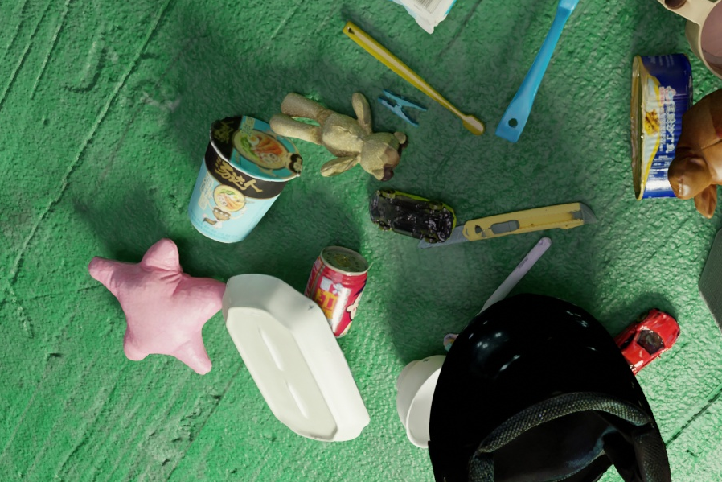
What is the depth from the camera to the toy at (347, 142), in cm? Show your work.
Edge pixels: (292, 92), (389, 180)
Real size across the view ≈ 14.6 cm
Size in the image = √((389 - 292)² + (180 - 92)²) = 131 px
Focal length ≈ 740 px
Distance = focal length × real size / size in the image = 740 × 14.6 / 131 = 82.5 cm
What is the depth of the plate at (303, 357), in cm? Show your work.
Edge pixels: (251, 273), (335, 441)
Real size across the view ≈ 23.0 cm
Size in the image = √((335 - 251)² + (441 - 273)²) = 188 px
Distance = focal length × real size / size in the image = 740 × 23.0 / 188 = 90.5 cm
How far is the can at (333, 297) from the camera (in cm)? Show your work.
Edge pixels: (362, 255), (335, 336)
Real size across the view ≈ 10.2 cm
Size in the image = √((362 - 335)² + (336 - 255)²) = 85 px
Distance = focal length × real size / size in the image = 740 × 10.2 / 85 = 88.8 cm
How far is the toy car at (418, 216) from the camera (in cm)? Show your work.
Edge pixels: (369, 203), (455, 226)
Real size across the view ≈ 10.3 cm
Size in the image = √((455 - 369)² + (226 - 203)²) = 89 px
Distance = focal length × real size / size in the image = 740 × 10.3 / 89 = 85.6 cm
